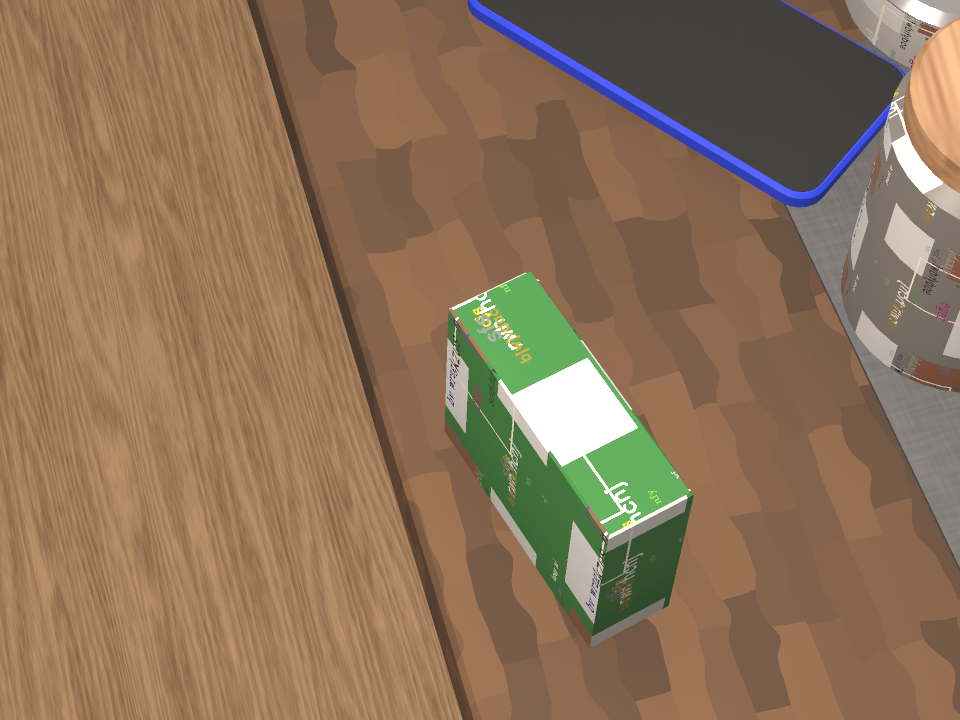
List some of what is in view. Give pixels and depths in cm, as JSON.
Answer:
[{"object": "box", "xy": [563, 458], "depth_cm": 65.6}]

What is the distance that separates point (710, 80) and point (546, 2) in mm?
70

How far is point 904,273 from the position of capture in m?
0.72

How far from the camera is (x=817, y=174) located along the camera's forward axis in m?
0.80

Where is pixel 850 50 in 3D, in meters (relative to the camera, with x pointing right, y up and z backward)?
(0.138, 0.115, -0.829)

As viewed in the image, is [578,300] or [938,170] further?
[578,300]

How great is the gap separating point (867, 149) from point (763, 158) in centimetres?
4.3

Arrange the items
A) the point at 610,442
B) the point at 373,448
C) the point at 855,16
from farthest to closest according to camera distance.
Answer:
the point at 373,448 → the point at 855,16 → the point at 610,442

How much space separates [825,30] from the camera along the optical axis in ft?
2.74

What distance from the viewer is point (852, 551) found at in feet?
2.39

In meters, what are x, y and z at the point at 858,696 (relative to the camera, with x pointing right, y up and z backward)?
(0.119, -0.106, -0.700)

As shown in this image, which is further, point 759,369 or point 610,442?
point 759,369

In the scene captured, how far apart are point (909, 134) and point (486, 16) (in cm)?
20.7

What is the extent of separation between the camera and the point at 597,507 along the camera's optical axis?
0.65m

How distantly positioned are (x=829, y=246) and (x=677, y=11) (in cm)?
11.3

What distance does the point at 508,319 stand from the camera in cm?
68.2

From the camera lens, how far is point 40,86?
5.621ft

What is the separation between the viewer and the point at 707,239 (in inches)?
31.22
